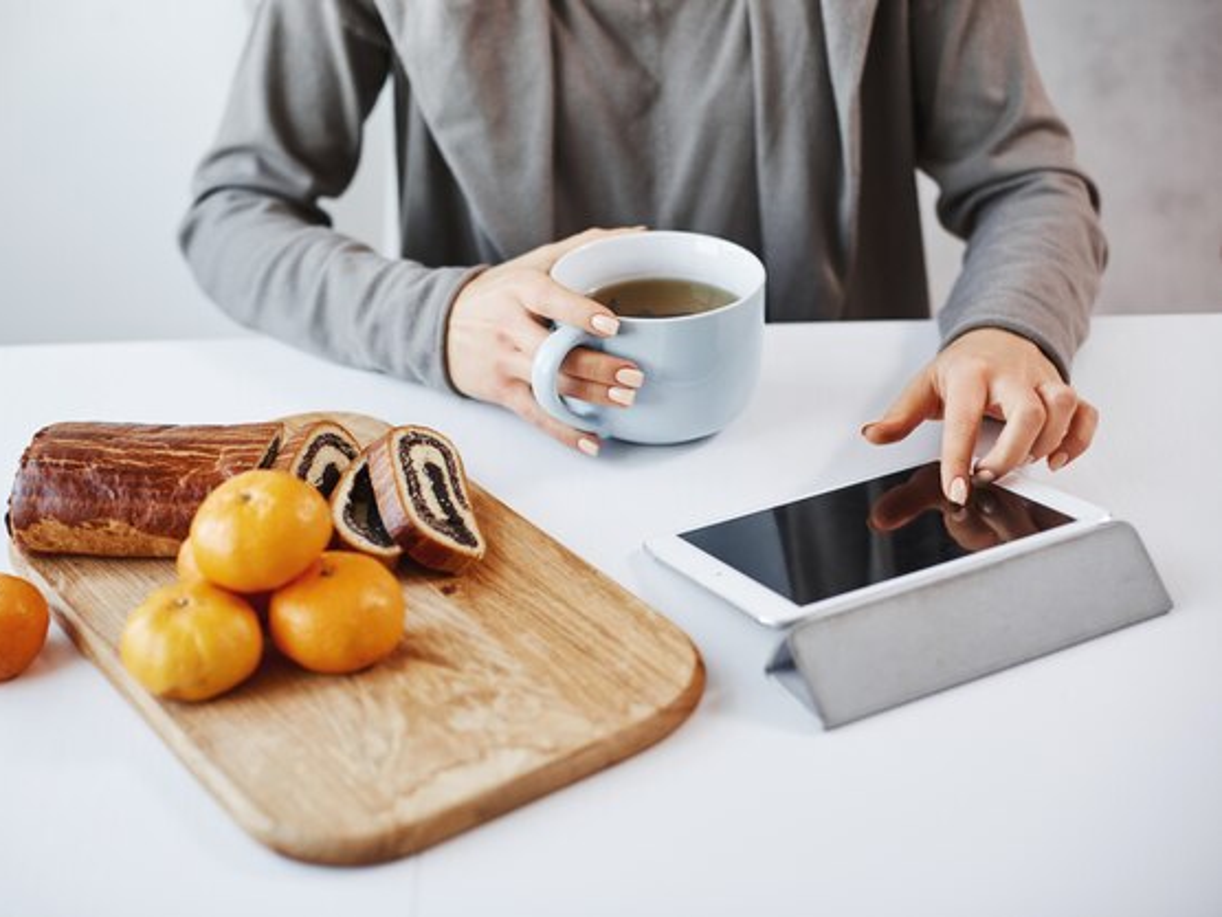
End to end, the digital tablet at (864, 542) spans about 8.0 in.
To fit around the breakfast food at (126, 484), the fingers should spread 2.4 in.
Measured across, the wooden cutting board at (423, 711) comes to 9.1 in.
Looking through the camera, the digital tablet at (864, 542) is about 35.4 in away.
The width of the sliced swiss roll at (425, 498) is 1.8 in.
